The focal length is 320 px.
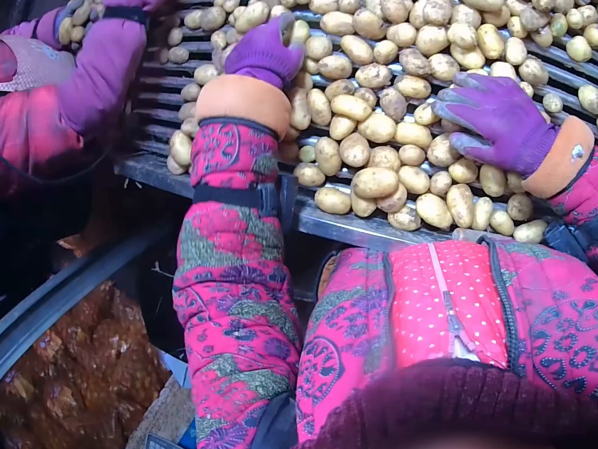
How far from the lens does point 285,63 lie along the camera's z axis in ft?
1.053

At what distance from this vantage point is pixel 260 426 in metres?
0.203

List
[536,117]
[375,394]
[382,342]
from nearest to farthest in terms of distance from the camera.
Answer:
[375,394], [382,342], [536,117]

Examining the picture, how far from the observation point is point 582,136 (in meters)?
0.208

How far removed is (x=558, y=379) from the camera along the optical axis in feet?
0.393

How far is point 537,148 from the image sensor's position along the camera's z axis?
9.63 inches

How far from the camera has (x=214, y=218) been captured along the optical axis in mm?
294

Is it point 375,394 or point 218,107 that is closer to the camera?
point 375,394

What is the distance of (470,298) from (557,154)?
172mm

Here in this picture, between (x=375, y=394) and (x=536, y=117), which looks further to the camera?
(x=536, y=117)

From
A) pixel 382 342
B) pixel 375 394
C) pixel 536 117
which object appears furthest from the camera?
pixel 536 117

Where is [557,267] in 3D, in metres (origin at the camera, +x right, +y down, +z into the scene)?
(0.205, 0.040, 0.192)

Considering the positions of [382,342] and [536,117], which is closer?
[382,342]

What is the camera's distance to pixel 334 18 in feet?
1.154

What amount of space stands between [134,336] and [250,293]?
5.925 ft

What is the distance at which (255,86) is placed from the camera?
11.32 inches

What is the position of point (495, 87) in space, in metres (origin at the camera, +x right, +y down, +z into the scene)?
(0.204, -0.150, 0.269)

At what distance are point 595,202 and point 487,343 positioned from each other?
20.4cm

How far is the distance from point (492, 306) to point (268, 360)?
0.608 ft

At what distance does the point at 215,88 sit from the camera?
294 millimetres

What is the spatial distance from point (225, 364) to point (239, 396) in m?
0.030

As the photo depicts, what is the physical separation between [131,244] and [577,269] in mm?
1134

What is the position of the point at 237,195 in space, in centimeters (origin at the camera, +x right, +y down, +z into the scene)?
(-6.1, -2.7, 31.0)
